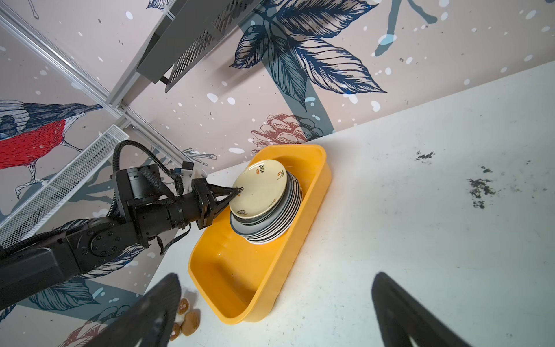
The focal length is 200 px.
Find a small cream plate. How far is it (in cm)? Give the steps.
Pixel: (261, 183)
Endpoints: (234, 213), (282, 165)
Size in the image = sqrt((282 - 234)^2 + (213 - 165)^2) = 68 px
Actual size ≈ 15.4 cm
Depth = focal length * actual size / size in the image = 200 * 15.4 / 68 = 45.3 cm
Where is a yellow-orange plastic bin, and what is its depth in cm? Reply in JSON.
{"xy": [238, 271], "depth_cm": 43.9}
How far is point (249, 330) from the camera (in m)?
0.35
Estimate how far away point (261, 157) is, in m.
0.56
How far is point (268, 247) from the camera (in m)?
0.43
